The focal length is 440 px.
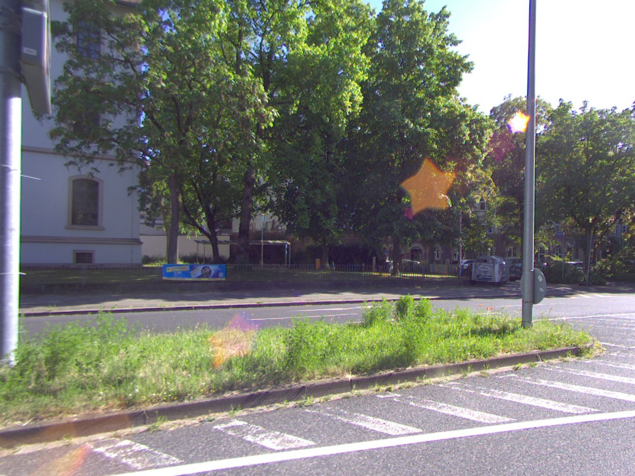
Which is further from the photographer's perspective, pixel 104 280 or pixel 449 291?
pixel 449 291

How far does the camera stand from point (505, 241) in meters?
66.6

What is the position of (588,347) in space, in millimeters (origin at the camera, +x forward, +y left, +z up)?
(6511, -4222, -1636)

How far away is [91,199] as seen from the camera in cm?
2835

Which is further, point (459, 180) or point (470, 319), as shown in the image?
point (459, 180)

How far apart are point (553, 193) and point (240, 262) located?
2032 centimetres

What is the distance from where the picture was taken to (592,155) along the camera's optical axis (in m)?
26.3

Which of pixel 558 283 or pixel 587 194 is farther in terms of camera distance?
pixel 587 194

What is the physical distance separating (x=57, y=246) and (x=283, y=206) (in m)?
12.1

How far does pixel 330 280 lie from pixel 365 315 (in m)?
13.2

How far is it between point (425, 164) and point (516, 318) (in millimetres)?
16249

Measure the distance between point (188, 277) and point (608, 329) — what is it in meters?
15.7

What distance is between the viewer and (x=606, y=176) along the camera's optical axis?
25.2 meters

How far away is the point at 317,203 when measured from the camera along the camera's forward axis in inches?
1038

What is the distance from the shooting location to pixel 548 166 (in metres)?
26.6

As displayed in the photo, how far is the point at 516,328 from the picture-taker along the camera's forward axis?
6.67m

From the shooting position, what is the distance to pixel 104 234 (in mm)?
22901

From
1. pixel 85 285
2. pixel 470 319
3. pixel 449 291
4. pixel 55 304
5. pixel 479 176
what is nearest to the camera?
pixel 470 319

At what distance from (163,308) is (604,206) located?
30058 millimetres

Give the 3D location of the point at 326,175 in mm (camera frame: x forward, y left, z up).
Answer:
(25641, -525, 3488)

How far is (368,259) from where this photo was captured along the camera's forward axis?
41.4 metres

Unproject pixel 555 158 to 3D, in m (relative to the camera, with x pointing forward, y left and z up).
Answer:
(27.72, -15.48, 4.99)

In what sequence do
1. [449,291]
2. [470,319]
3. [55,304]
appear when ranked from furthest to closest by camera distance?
[449,291] → [55,304] → [470,319]
